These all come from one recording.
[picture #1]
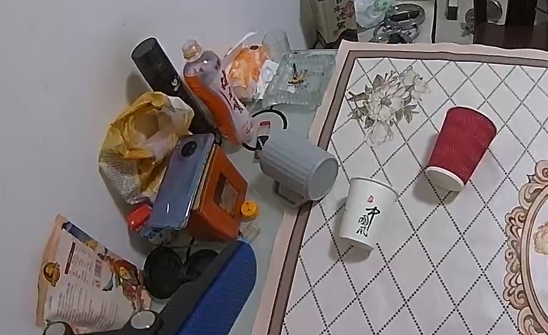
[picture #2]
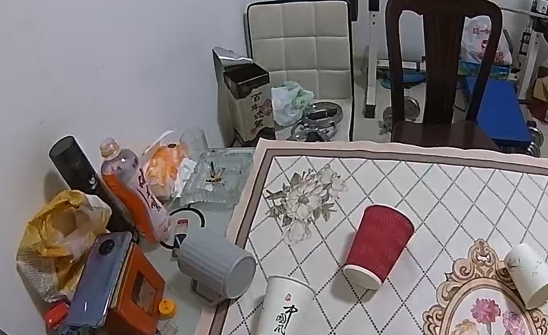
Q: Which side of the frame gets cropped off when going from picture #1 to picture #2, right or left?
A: left
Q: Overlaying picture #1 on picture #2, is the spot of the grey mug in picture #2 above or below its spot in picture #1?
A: below
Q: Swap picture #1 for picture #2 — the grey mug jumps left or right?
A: left
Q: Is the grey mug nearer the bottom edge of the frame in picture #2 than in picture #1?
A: yes
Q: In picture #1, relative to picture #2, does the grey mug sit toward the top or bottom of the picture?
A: top
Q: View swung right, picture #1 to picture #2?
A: yes
